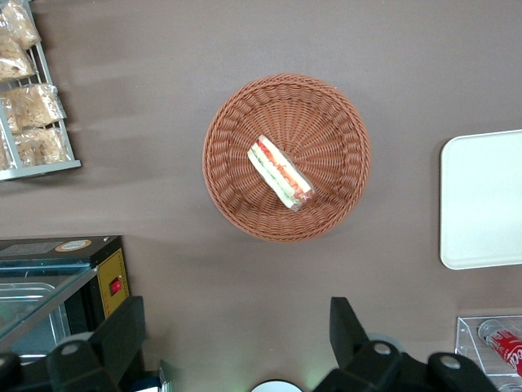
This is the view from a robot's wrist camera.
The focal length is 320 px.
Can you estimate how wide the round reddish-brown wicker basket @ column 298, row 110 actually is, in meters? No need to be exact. 0.29 m
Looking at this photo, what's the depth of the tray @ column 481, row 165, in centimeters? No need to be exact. 59 cm
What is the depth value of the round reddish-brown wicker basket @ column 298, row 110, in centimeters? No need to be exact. 57 cm
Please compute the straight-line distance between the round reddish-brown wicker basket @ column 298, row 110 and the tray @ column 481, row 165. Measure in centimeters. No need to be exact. 36 cm
